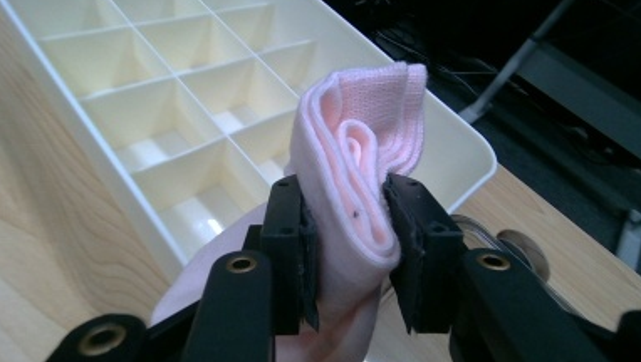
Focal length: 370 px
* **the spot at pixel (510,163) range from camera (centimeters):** 142
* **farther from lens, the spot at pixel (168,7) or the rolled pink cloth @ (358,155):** spot at pixel (168,7)
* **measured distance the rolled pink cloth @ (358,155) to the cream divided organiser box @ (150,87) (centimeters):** 18
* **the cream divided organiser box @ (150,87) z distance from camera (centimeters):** 22
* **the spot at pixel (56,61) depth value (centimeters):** 23
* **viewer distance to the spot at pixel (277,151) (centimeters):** 27
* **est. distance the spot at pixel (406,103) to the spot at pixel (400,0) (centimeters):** 167
